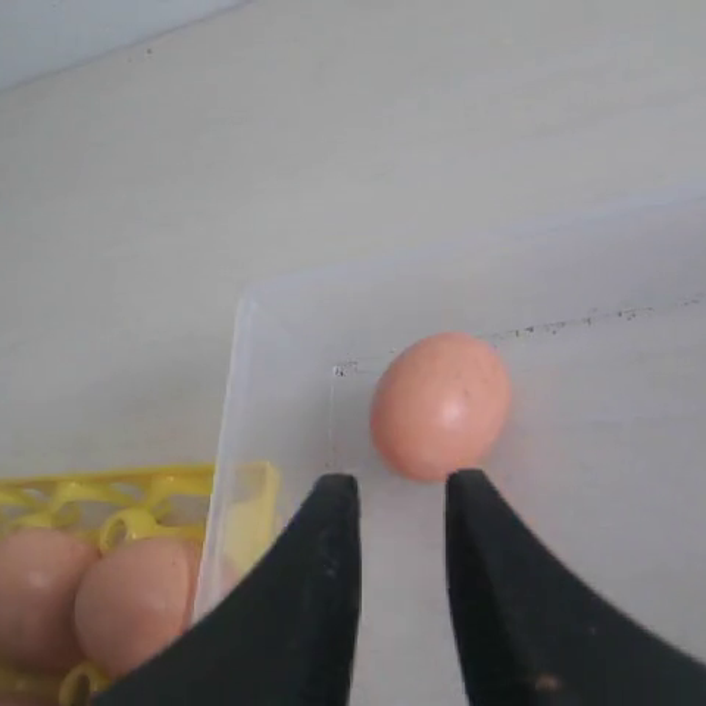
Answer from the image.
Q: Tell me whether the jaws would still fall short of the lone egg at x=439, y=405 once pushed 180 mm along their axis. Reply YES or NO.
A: NO
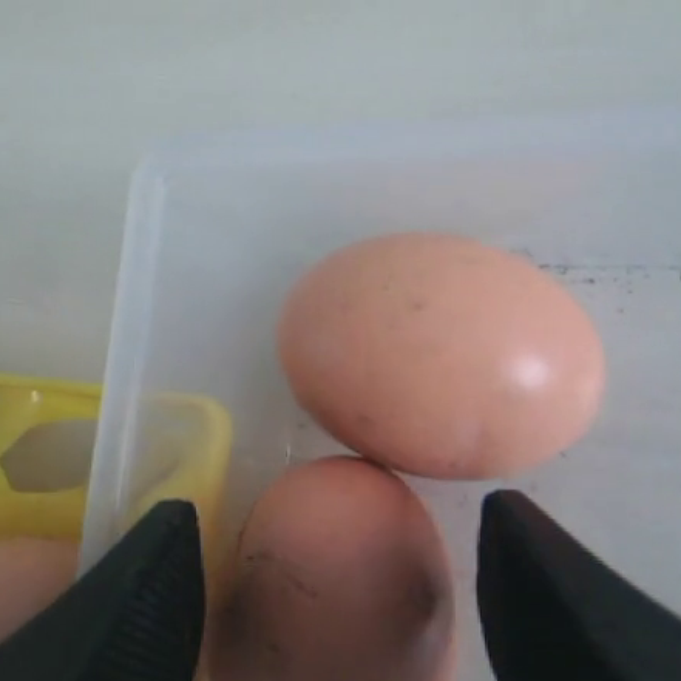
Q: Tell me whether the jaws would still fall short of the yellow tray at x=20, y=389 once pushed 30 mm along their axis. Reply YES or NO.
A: YES
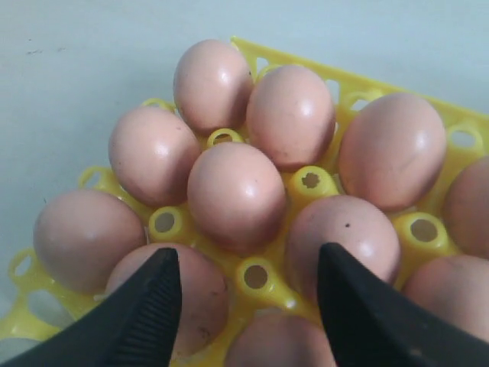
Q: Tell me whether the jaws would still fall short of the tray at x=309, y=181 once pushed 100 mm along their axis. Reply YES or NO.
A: NO
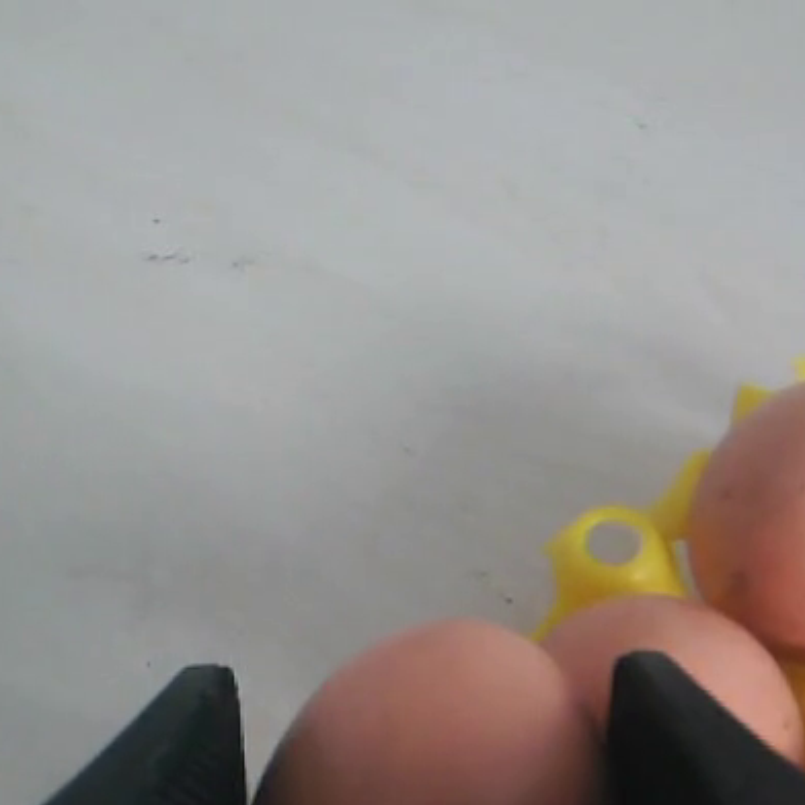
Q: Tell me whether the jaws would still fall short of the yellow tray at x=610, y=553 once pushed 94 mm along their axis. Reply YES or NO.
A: NO
